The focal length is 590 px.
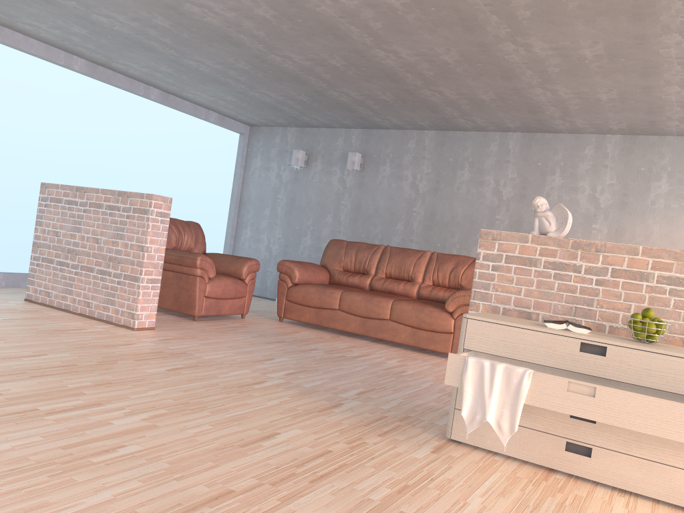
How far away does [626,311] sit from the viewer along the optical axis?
2.88m

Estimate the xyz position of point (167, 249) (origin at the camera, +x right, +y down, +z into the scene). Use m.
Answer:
(-1.63, -0.07, 5.55)

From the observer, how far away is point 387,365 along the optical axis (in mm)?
4605

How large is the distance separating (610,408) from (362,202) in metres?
5.70

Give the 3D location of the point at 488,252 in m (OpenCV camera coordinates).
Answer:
(0.80, -0.02, 3.23)

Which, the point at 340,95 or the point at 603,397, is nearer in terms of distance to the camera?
the point at 603,397

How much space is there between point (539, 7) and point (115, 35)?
12.2 ft

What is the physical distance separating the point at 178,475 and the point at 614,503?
5.46ft

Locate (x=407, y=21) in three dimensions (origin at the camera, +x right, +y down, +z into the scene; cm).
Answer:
(46, -163, 410)

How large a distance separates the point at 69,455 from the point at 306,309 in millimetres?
4057

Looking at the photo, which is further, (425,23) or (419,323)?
(419,323)

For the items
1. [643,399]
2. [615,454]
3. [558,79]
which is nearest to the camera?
[643,399]

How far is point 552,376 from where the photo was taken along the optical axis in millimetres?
2401

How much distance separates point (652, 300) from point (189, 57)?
4633 mm

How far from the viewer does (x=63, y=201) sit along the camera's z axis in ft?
16.6

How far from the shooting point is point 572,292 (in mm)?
3008

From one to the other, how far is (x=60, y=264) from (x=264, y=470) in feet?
11.9

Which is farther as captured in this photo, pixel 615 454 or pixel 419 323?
pixel 419 323

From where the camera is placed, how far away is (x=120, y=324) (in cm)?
462

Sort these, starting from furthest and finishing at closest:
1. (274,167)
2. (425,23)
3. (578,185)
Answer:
1. (274,167)
2. (578,185)
3. (425,23)

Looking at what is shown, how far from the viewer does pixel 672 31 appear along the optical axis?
12.1ft

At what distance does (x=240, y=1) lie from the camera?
13.7 ft

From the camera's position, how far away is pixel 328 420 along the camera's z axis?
9.48ft
